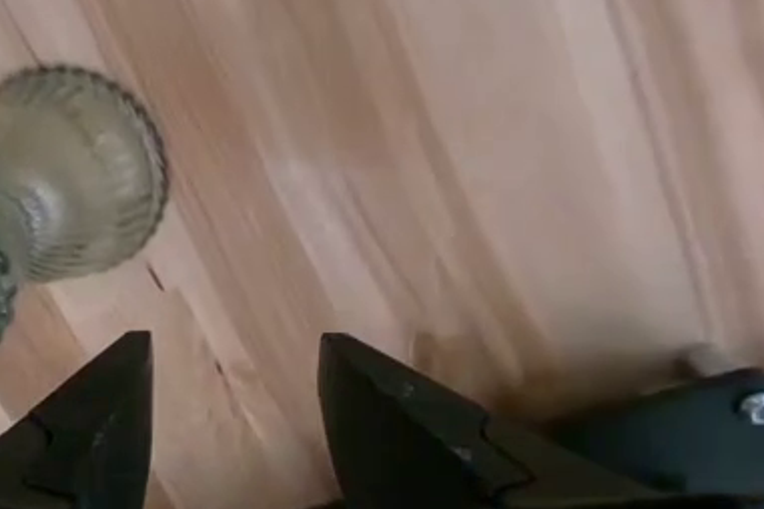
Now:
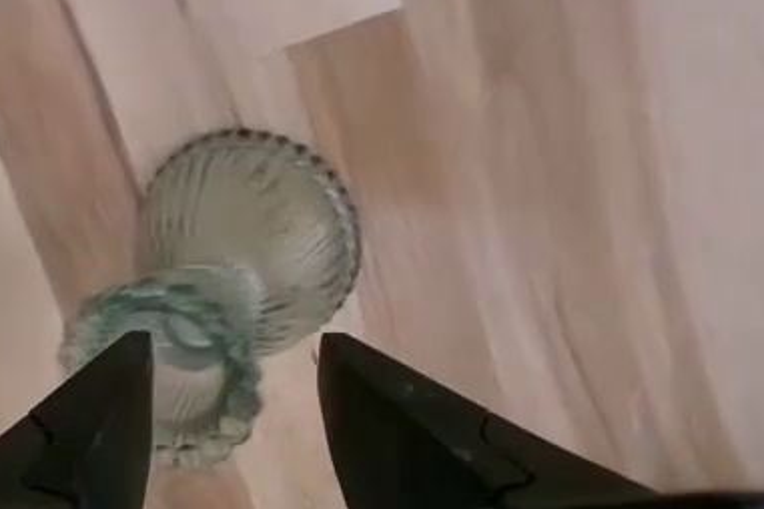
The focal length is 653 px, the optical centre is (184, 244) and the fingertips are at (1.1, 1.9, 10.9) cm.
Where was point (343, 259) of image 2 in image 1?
[151, 174]
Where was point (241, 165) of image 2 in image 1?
[42, 99]
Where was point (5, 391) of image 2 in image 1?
out of view
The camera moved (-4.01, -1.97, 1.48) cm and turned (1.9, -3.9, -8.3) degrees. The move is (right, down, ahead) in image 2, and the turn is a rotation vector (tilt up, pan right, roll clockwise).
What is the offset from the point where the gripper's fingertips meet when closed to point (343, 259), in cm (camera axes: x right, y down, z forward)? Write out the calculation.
Match in image 1: (151, 174)
Lens distortion: small
Without the rotation = (151, 174) rotated by (-1.9, 3.9, 8.3) degrees = (204, 195)
Parallax in x = 204 − 343 = -139 px
Pixels from centre = 204 − 184 = 20 px
Depth = (focal length × move right − pixels from centre × move ahead) ÷ parallax = (653 × (-4.01) − 20 × 1.48) ÷ (-139) = (-2618.53 − 29.6) ÷ (-139) = -2648.13 ÷ (-139) = 19.1 cm
Right of the camera = (x − centre x) × depth ÷ focal length = (343 − 184) × 19.1 ÷ 653 = 4.7 cm
Down from the camera = (y − centre y) × depth ÷ focal length = (259 − 244) × 19.1 ÷ 653 = 0.4 cm
Offset = (right, down, depth) − fingertips = (4.7, 0.4, 19.1) − (1.1, 1.9, 10.9) = (3.6, -1.5, 8.2) cm
Between the fingers? no
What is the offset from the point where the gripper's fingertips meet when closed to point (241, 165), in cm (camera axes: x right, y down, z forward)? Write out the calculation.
Match in image 1: (42, 99)
Lens distortion: small
Without the rotation = (42, 99) rotated by (-1.9, 3.9, 8.3) degrees = (109, 108)
Parallax in x = 109 − 241 = -132 px
Pixels from centre = 109 − 184 = -75 px
Depth = (focal length × move right − pixels from centre × move ahead) ÷ parallax = (653 × (-4.01) − (-75) × 1.48) ÷ (-132) = (-2618.53 − (-111)) ÷ (-132) = -2507.53 ÷ (-132) = 19.0 cm
Right of the camera = (x − centre x) × depth ÷ focal length = (241 − 184) × 19.0 ÷ 653 = 1.7 cm
Down from the camera = (y − centre y) × depth ÷ focal length = (165 − 244) × 19.0 ÷ 653 = -2.3 cm
Offset = (right, down, depth) − fingertips = (1.7, -2.3, 19.0) − (1.1, 1.9, 10.9) = (0.6, -4.2, 8.1) cm
Between the fingers? no
